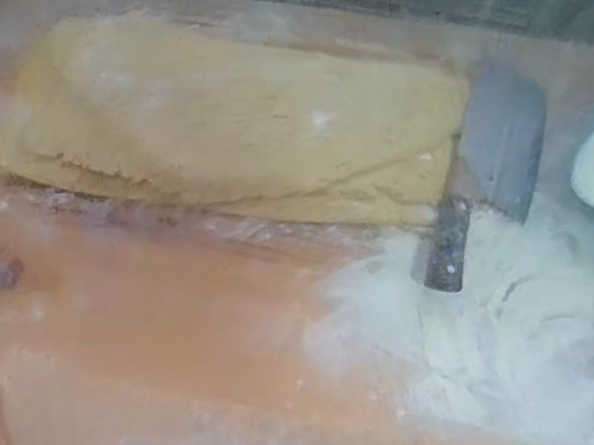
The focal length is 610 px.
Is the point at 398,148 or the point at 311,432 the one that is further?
the point at 398,148

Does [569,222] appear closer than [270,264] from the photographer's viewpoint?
No

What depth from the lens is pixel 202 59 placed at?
62.2 cm

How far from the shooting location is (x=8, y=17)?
670 millimetres

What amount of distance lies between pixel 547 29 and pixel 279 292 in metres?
0.54

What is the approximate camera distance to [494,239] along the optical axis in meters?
0.60

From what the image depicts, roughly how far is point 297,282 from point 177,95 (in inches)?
8.78

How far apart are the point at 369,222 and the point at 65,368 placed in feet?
1.01

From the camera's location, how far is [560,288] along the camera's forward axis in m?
0.59

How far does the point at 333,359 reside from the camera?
0.52 m

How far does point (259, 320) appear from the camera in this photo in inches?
20.44

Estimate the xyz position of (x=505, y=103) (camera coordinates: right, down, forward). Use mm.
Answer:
(210, -122, 666)

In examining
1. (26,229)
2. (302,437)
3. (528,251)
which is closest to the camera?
(302,437)

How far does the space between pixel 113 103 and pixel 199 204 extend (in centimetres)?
13.7

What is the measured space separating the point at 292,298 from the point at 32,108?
0.33 metres

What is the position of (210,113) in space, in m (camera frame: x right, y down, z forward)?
(-0.086, -0.106, 0.586)

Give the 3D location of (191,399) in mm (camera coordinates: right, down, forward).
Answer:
(-89, 146, 487)

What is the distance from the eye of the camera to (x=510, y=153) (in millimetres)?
633

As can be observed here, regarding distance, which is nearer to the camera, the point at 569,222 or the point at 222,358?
the point at 222,358

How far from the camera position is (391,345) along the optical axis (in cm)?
53.4

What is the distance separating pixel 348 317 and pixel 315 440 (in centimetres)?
11.1

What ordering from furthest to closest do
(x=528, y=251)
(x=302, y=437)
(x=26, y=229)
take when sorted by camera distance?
(x=528, y=251) → (x=26, y=229) → (x=302, y=437)

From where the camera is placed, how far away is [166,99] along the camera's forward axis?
593 mm
